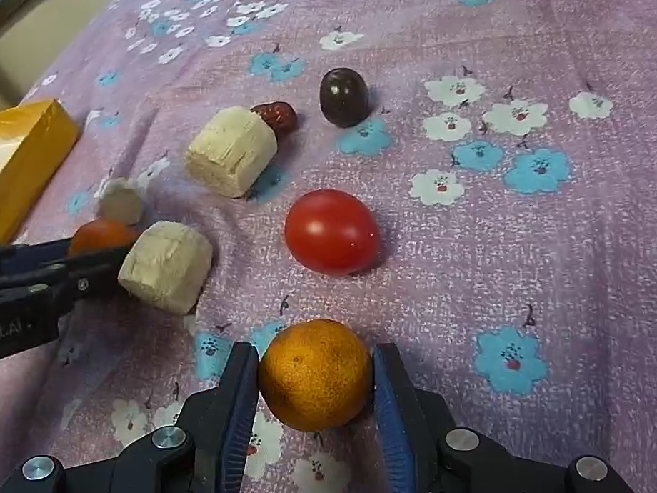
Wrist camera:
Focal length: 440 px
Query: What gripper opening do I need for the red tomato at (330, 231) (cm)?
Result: About 3 cm
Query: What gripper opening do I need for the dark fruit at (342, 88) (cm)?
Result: About 2 cm
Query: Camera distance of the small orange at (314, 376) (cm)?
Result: About 11 cm
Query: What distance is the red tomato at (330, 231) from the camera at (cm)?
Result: About 14 cm
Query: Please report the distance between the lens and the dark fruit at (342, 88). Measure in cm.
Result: About 19 cm
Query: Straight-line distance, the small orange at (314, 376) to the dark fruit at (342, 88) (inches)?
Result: About 5 in
